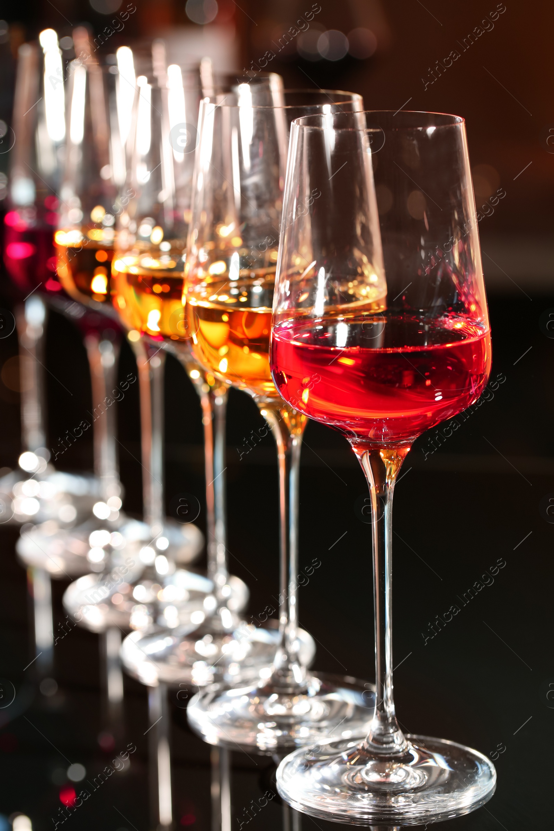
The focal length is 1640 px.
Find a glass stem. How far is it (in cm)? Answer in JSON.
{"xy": [382, 592], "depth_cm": 58.4}
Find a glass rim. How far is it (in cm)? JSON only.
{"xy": [382, 112], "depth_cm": 54.8}
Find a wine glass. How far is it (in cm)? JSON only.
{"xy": [380, 396], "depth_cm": 55.5}
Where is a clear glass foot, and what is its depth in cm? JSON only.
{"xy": [386, 783], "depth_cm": 56.8}
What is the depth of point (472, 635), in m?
0.661
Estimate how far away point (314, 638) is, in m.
0.696
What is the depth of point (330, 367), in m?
0.561
